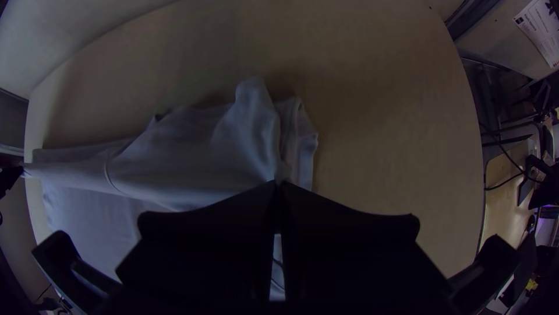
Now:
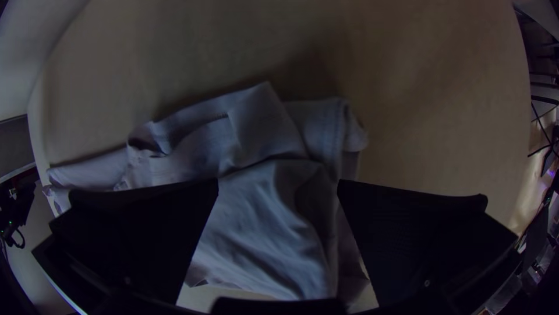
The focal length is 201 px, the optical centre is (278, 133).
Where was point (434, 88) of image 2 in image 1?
[370, 117]
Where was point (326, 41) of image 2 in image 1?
[295, 85]
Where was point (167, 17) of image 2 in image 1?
[195, 56]
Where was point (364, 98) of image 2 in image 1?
[317, 122]
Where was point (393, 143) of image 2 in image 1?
[339, 153]
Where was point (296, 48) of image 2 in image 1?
[275, 88]
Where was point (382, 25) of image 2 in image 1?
[332, 77]
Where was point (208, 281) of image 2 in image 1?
hidden
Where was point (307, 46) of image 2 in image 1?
[283, 88]
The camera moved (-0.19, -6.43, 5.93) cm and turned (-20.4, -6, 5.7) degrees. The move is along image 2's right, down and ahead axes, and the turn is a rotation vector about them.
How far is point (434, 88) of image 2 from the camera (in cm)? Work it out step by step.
Match in image 1: (370, 117)
Lens distortion: too large to triangulate
Depth by eye ≈ 11.7 cm
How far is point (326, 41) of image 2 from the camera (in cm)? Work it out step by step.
Match in image 1: (295, 85)
Lens distortion: too large to triangulate
Depth by eye ≈ 12.2 cm
